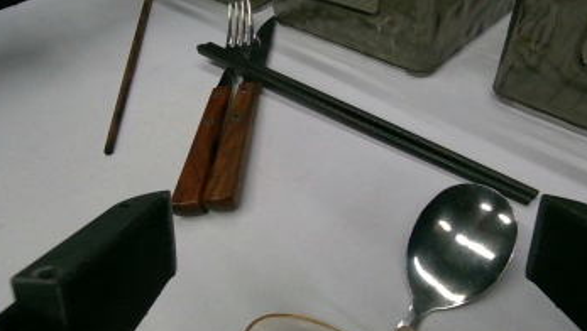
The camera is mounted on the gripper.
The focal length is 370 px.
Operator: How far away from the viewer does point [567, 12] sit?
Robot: 0.148 m.
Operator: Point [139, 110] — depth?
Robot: 0.259 m.
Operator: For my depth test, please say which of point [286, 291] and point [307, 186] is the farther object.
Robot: Point [307, 186].
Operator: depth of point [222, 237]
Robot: 0.172 m.
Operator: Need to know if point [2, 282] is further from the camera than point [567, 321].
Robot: Yep.
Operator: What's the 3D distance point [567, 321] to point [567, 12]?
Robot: 0.123 m.
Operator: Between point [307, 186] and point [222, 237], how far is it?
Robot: 0.047 m.
